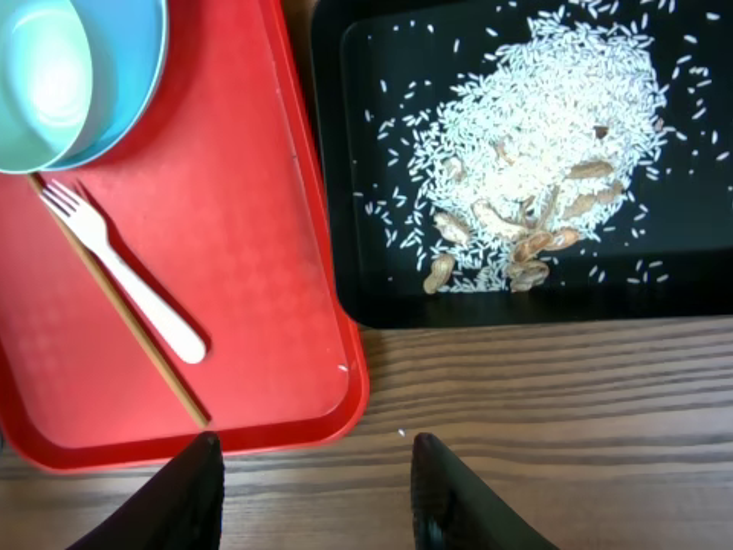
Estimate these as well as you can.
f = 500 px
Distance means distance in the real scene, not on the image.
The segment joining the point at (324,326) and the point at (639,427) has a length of 20.1 cm.
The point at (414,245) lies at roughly 30.7 cm from the camera.
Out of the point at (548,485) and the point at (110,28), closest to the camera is the point at (110,28).
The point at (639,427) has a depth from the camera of 31.6 cm.
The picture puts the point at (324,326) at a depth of 32.6 cm.
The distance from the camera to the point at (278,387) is 33.9 cm.
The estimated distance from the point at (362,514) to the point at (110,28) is 36.1 cm.
